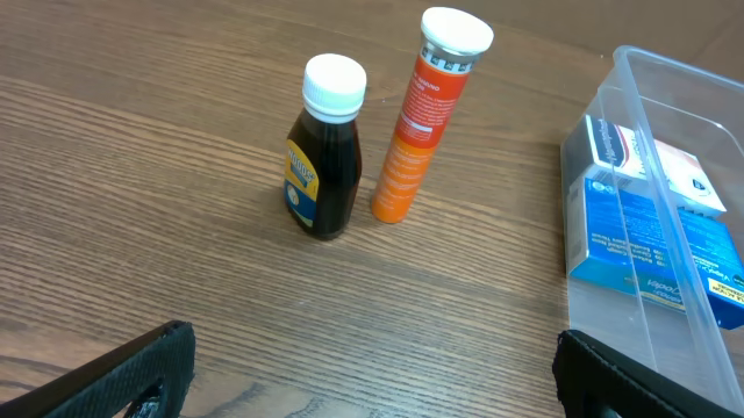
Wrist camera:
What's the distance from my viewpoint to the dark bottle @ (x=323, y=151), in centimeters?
approx. 19.7 cm
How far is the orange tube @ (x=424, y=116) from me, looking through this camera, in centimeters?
approx. 19.9 cm
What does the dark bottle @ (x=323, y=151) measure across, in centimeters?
approx. 4.2 cm
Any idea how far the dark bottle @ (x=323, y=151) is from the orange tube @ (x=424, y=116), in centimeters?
approx. 5.6 cm
